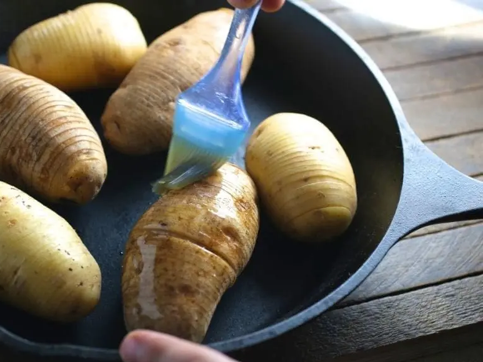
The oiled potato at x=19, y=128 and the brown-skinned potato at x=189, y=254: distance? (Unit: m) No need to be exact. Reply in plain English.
Looks like 0.13 meters.
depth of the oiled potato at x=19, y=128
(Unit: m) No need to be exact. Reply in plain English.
Its depth is about 0.50 meters.
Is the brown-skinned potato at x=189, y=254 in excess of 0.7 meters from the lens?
No.
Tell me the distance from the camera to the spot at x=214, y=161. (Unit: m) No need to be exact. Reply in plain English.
Estimated at 0.49 meters.
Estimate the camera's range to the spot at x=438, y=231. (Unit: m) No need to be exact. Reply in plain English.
Maybe 0.54 meters.
